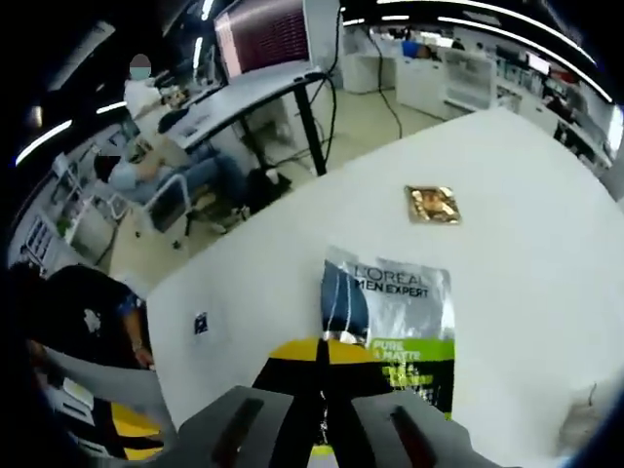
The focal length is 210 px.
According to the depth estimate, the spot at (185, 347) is 16.7 centimetres from the camera.
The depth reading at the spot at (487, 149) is 27.2 centimetres.
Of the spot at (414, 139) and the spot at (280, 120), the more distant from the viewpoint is the spot at (280, 120).
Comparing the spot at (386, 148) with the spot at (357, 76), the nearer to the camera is the spot at (386, 148).
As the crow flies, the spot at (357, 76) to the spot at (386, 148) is 304.7 centimetres.
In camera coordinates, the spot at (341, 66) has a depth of 229.2 centimetres.
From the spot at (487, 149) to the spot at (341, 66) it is 324.7 centimetres.
